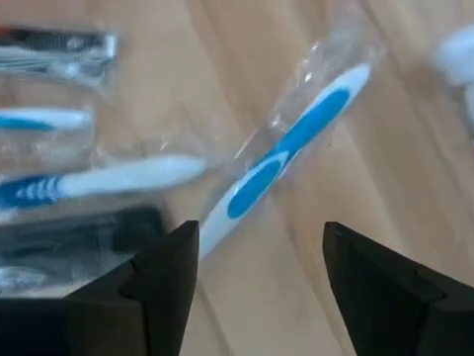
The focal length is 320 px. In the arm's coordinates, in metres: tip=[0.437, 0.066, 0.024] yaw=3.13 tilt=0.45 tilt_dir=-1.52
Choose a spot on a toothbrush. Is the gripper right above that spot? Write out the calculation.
Toothbrush: at (247, 191)
Spot straight below the gripper: (256, 227)
Offset right in the image ≈ -0.004 m
Offset up in the image ≈ 0.016 m
Image right, in the arm's axes = (cos(yaw), sin(yaw)) = (cos(3.13), sin(3.13)) = (-1.000, 0.012)
Image up, in the arm's axes = (-sin(yaw), cos(yaw)) = (-0.012, -1.000)
Move = offset right × image right + offset up × image up = -0.004 × (-1.000, 0.012) + 0.016 × (-0.012, -1.000) = (0.004, -0.016) m
Goal = tip + move = (0.437, 0.066) + (0.004, -0.016) = (0.441, 0.050) m
Distance to move = √(0.004² + (-0.016)²) = 0.016 m
Lined up (within 0.02 m)? 0.016 < 0.02, so yes
